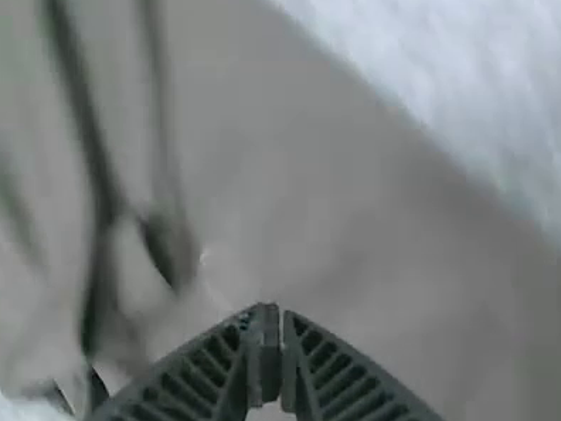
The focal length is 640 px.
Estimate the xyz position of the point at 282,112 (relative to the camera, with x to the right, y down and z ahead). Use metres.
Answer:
(0.001, -0.030, 0.199)

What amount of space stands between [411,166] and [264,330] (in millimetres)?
97

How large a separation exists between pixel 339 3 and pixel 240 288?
0.313 ft

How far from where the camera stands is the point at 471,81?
0.648 ft

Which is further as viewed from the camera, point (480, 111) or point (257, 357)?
point (480, 111)

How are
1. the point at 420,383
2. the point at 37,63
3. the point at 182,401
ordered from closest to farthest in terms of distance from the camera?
the point at 182,401, the point at 37,63, the point at 420,383

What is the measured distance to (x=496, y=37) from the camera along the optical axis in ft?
0.640

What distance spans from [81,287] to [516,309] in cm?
14.5

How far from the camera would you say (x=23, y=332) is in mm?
213

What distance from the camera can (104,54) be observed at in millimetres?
196

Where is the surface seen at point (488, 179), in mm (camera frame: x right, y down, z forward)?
(67, -10, 204)

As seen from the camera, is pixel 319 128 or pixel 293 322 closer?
pixel 293 322

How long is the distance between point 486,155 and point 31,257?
0.487 ft

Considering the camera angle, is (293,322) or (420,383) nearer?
(293,322)

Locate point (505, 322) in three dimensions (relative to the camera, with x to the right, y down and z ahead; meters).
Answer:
(0.077, 0.038, 0.215)

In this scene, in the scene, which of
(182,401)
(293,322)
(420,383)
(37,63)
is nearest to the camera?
(182,401)

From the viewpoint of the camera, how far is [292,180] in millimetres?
204

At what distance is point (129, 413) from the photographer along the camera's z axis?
0.099m

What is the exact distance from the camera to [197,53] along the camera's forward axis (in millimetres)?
196

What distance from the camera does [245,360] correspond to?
120 mm

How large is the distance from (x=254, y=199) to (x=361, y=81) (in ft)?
0.165

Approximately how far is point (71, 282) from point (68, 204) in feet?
0.084

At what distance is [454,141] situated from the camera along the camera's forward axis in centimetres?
20.1
